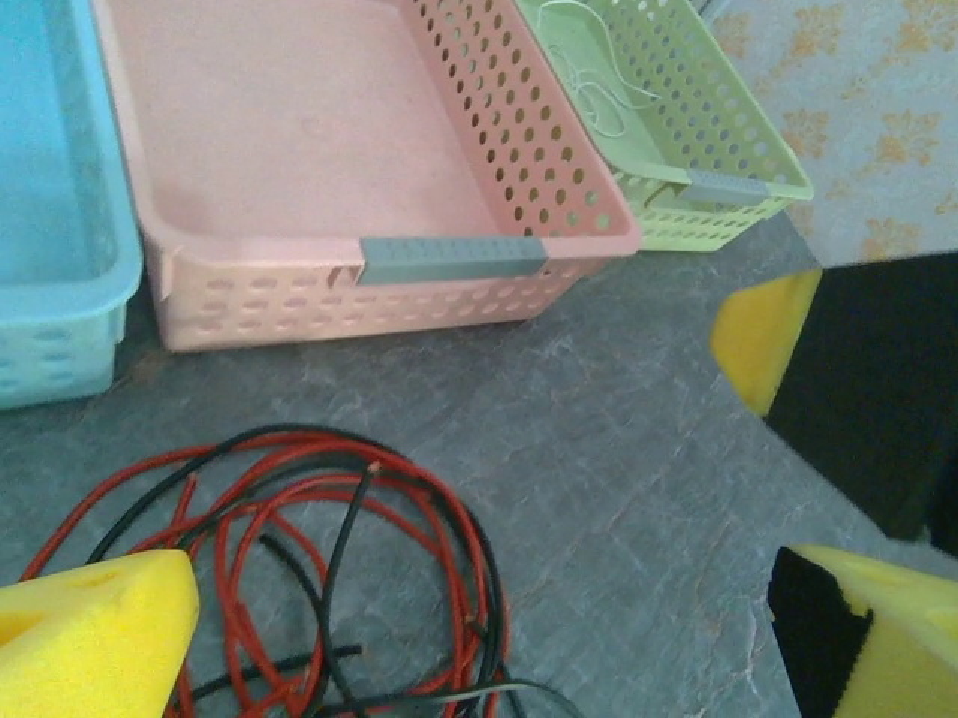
Q1. Hey, could you tell me where the grey strip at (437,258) sits relative to the gripper camera? Give me x, y, z in cm, with the axes defined as x forward, y right, z up.
A1. (21.0, -1.2, 3.6)

